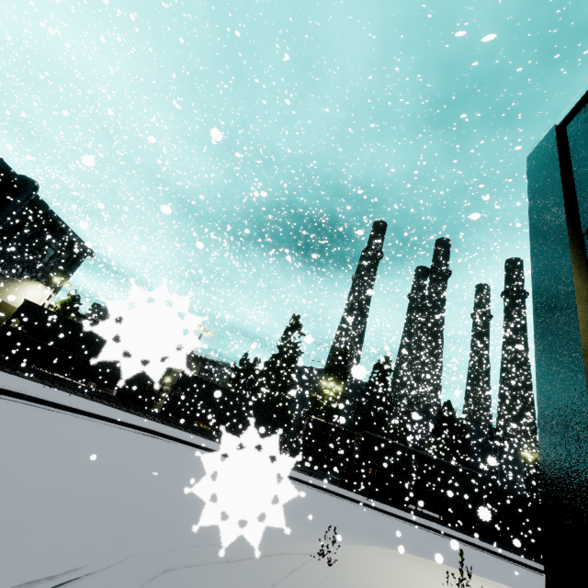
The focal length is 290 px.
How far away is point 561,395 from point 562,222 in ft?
8.16

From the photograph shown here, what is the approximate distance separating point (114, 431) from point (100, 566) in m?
10.5

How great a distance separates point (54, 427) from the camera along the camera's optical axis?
8.38 meters

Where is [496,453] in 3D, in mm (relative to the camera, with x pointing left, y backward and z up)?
(-28833, -41844, -22687)

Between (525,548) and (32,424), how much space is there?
110 feet

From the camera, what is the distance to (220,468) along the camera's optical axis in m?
0.38

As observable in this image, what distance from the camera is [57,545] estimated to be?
3.09 metres

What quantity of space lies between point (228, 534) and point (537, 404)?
4682 millimetres

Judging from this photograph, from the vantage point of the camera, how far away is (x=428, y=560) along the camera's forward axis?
318 inches

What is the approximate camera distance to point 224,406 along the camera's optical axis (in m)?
28.7

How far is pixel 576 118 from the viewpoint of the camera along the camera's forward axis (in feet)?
16.3

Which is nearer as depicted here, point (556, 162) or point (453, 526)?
point (556, 162)

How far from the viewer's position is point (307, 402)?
43.6 m

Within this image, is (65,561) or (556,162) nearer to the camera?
(65,561)

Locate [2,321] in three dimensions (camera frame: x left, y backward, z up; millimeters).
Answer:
(32990, -33250, -3065)

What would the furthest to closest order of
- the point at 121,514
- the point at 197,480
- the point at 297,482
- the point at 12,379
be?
the point at 297,482 > the point at 12,379 > the point at 197,480 > the point at 121,514

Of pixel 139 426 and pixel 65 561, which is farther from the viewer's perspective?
pixel 139 426

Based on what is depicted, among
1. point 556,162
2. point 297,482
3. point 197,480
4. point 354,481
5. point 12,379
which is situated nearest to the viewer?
point 556,162

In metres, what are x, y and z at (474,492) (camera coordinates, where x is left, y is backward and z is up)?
(-15.80, -25.73, -17.41)

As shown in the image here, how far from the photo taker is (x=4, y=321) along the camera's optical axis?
33469 mm

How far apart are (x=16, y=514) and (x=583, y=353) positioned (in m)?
6.66

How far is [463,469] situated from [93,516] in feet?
103

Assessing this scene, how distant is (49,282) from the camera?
3731cm
